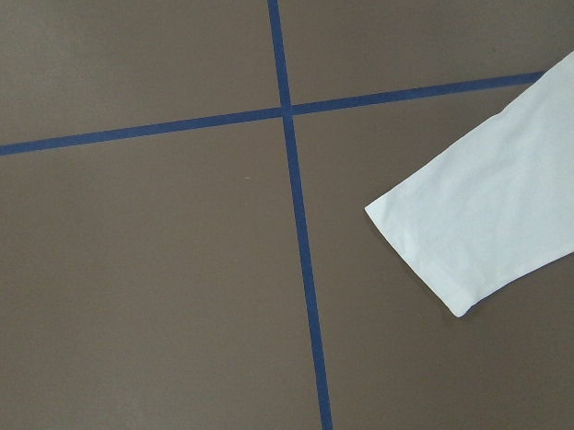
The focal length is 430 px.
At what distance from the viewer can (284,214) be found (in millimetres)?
409

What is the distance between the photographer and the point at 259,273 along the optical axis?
407 millimetres

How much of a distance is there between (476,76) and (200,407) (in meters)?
0.41

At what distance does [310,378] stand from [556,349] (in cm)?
22.9

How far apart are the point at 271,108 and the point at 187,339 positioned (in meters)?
0.23

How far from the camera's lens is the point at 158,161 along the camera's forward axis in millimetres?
417

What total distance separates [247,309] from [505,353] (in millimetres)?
242

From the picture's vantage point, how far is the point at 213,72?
420mm

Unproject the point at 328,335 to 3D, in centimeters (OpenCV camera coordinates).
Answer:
(3.9, 11.3, 40.1)

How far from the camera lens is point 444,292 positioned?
0.40 metres

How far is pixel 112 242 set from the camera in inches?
16.31

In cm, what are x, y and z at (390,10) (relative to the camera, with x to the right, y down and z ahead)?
(10.0, -19.9, 41.6)

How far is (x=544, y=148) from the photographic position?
40.3cm

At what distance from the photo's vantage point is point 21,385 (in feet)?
1.35

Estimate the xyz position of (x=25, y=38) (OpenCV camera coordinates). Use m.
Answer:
(-0.262, -0.177, 0.429)

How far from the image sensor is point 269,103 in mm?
416

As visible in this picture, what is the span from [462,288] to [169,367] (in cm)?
28.4

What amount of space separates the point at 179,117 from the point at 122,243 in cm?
13.4
